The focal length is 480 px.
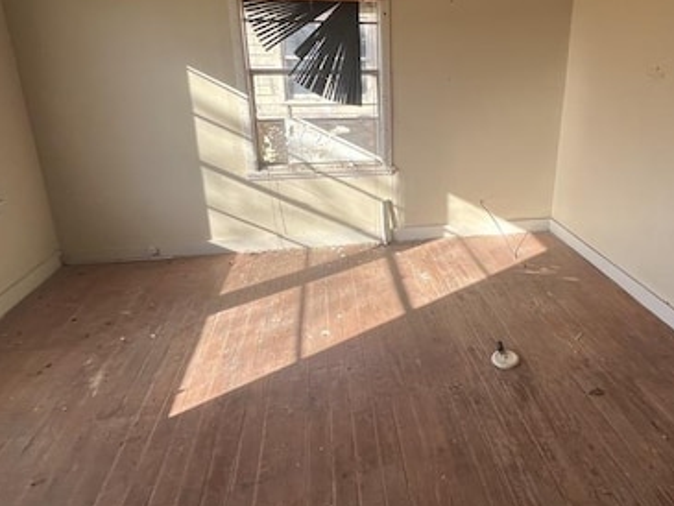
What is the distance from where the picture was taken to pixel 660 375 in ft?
7.10

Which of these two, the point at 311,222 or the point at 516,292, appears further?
the point at 311,222

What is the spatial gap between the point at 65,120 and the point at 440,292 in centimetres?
275

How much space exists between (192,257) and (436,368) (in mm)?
2254

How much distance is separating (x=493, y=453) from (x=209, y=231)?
2.73 meters

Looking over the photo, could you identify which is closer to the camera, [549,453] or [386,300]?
[549,453]

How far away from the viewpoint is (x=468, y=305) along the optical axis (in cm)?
297

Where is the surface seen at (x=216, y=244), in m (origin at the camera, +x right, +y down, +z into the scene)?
(-0.87, -0.09, 3.96)

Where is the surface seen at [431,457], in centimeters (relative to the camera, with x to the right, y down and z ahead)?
(39, 80, 194)

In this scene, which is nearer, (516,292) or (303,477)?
(303,477)

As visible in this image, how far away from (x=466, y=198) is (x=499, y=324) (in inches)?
55.4

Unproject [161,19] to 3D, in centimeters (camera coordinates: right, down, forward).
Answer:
(-111, -156, 330)

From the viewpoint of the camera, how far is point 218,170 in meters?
3.72

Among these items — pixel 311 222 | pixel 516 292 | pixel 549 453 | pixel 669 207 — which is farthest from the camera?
pixel 311 222

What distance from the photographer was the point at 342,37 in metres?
3.35

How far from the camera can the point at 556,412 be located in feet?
6.74

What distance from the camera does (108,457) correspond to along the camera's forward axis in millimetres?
2177

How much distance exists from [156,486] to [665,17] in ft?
10.9

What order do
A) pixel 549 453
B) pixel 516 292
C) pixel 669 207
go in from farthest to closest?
pixel 516 292, pixel 669 207, pixel 549 453

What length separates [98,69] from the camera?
11.2 ft

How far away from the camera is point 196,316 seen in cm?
313

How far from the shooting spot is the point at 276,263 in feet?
12.4

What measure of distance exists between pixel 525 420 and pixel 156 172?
2.97 metres
